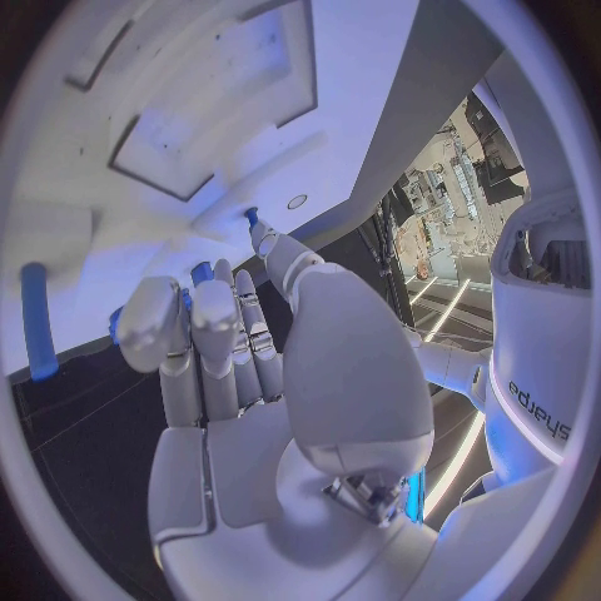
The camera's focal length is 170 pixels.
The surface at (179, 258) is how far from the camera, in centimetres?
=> About 13.4 centimetres.
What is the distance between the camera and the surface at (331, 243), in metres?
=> Approximately 0.644 metres.
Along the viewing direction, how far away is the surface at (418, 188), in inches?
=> 93.9 inches from the camera.
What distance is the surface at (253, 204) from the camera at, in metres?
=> The surface at (253, 204) sits about 0.129 metres away.
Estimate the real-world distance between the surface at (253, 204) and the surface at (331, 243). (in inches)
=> Just about 21.9 inches.
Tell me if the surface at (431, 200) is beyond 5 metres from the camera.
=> no
